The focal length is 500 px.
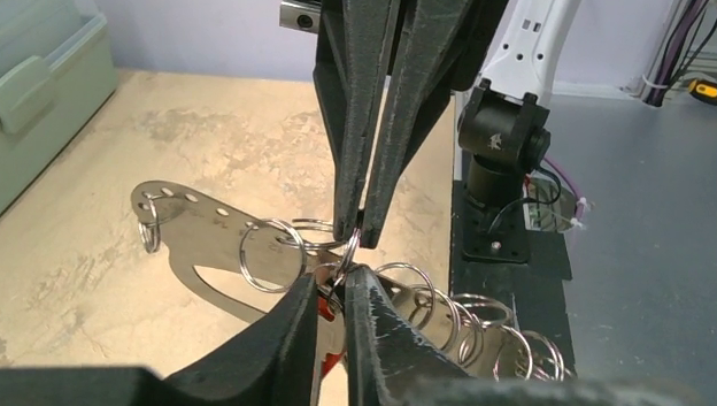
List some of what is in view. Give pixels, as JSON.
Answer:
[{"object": "keyring", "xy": [271, 257]}]

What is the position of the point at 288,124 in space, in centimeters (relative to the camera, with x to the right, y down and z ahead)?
(-10.0, -11.3, 71.1)

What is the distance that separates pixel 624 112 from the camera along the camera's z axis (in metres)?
0.717

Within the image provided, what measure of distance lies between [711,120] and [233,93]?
28.12 inches

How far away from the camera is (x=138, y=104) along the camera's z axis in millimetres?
751

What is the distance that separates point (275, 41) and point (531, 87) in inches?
19.12

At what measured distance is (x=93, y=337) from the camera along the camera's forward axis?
0.463 metres

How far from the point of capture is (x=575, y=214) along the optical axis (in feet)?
1.838

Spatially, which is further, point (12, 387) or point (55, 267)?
point (55, 267)

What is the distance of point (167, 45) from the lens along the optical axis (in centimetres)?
85.0

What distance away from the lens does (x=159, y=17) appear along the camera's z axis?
0.816 meters

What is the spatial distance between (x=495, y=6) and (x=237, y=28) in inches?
28.46

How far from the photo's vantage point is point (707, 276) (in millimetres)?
499

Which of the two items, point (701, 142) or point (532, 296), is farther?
point (701, 142)

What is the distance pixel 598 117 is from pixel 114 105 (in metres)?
0.722

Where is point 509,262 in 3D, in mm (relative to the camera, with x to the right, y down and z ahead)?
(158, 62, 516)

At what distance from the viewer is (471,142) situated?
494mm

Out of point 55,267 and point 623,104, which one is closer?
point 55,267
